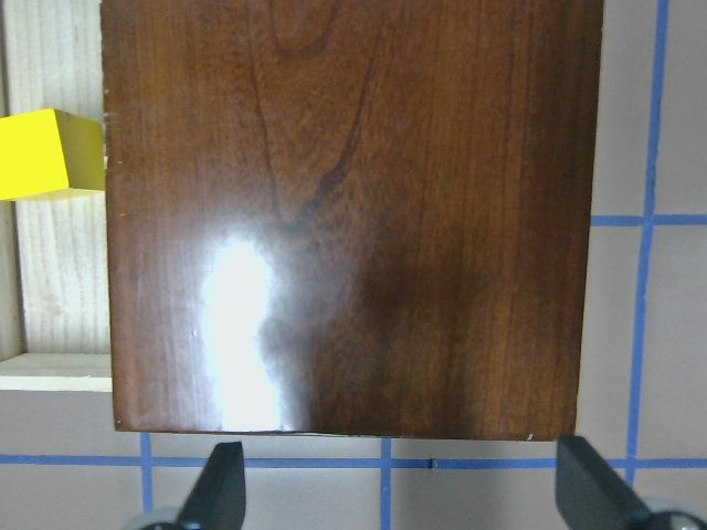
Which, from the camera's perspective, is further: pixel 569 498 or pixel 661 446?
pixel 661 446

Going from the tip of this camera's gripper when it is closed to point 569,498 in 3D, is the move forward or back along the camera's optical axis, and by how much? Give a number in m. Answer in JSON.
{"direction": "back", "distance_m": 0.024}

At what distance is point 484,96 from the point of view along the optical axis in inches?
10.43

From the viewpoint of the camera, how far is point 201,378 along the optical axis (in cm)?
28.7

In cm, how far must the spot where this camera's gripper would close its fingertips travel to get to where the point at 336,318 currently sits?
12.7

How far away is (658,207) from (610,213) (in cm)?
4.6

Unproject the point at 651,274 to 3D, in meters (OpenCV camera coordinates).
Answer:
(0.280, 0.007, 0.487)

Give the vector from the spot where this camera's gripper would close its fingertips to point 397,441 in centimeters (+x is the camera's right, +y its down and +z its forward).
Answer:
(2.8, 11.6, 34.9)

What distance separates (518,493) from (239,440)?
285 millimetres

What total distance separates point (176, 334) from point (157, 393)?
0.036m

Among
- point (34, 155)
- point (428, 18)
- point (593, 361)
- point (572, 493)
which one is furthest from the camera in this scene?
point (593, 361)

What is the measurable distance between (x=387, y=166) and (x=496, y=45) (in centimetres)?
8.2

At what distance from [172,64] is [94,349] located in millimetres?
224

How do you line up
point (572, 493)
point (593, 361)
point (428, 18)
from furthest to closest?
point (593, 361) → point (428, 18) → point (572, 493)

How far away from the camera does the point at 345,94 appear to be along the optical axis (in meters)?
0.267

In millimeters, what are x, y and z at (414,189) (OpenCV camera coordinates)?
(31, -41, 272)

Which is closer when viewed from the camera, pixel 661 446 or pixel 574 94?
pixel 574 94

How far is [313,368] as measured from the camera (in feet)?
0.935

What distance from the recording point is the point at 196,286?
28.1 centimetres

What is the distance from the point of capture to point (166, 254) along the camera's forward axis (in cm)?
27.9

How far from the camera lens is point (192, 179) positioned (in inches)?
10.81

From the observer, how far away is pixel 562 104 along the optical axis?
264 mm

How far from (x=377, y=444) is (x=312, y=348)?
0.265m

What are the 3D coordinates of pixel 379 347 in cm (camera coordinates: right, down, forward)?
(1.3, 4.4, 28.2)

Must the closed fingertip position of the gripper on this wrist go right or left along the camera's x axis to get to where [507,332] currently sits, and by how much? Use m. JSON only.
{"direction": "right", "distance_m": 0.070}

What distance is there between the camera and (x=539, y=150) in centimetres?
26.7
